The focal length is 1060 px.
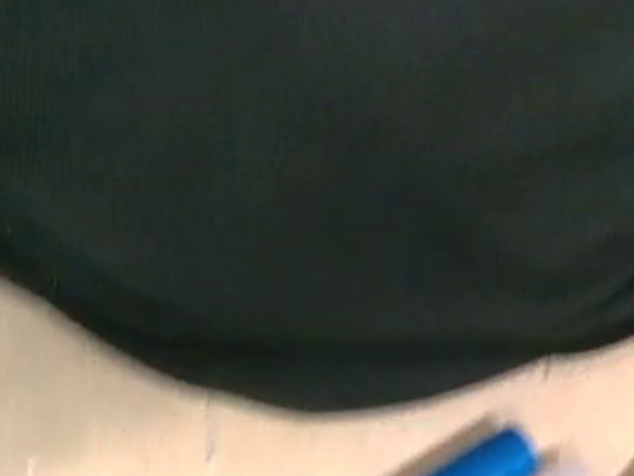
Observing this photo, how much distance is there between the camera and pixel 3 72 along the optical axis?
0.218m

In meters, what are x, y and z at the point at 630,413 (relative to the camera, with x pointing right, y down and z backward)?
(0.091, 0.051, -0.297)

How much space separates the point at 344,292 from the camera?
23.8cm

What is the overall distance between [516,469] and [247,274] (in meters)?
0.095

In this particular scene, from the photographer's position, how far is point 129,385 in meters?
0.263

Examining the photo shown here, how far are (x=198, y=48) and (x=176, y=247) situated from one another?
0.040m

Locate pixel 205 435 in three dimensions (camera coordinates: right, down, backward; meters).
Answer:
(-0.026, 0.048, -0.266)

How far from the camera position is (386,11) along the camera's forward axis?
0.231 m

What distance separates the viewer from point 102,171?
22.2 cm

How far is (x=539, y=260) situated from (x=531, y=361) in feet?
0.108

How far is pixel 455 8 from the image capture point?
0.764 feet

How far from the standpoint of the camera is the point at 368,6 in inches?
9.05

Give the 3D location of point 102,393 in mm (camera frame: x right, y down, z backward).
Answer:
(-48, 37, -262)

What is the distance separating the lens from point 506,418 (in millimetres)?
287

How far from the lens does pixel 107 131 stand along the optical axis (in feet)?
0.728

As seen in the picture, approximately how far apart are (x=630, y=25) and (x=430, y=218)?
0.209ft
